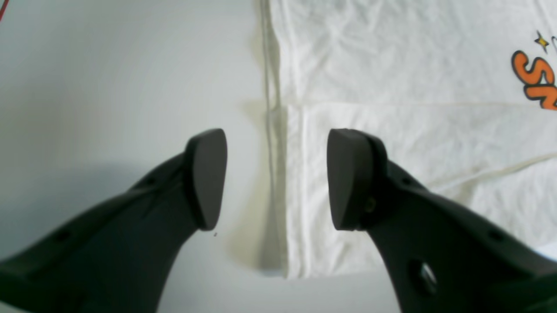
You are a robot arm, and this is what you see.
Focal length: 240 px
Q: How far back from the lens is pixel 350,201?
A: about 3.3 inches
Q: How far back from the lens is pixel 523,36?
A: about 9.4 inches
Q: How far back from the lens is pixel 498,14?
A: about 9.5 inches
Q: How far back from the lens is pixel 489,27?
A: about 9.4 inches
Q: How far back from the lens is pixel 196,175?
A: about 3.3 inches
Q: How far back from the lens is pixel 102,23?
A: about 8.4 inches
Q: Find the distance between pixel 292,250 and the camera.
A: about 7.3 inches
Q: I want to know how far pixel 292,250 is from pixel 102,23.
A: about 10.4 inches
